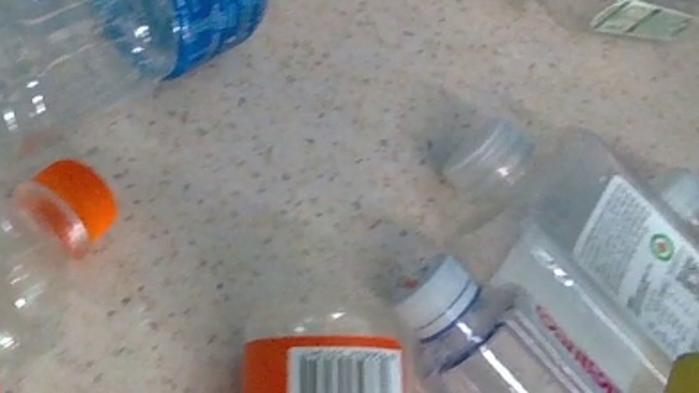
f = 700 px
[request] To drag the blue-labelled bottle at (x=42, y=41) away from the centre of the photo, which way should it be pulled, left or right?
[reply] Left.
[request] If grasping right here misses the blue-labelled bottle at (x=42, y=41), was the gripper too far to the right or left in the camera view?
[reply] Right.
